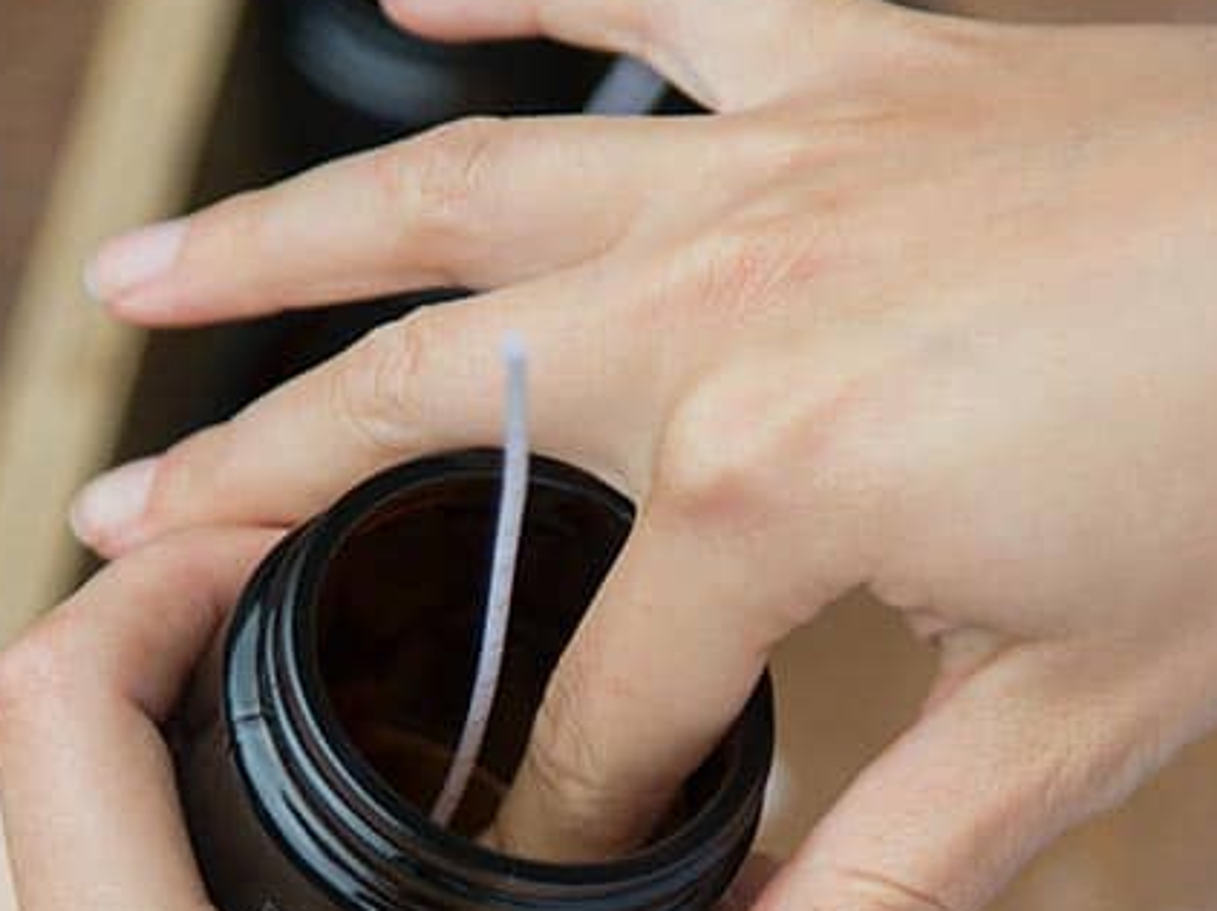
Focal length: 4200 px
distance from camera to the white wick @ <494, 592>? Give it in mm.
Looks like 534 mm.

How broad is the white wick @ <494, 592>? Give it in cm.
roughly 0.3 cm

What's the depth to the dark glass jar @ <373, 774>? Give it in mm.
I'd estimate 531 mm.

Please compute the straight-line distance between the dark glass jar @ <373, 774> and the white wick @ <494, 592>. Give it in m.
roughly 0.028 m

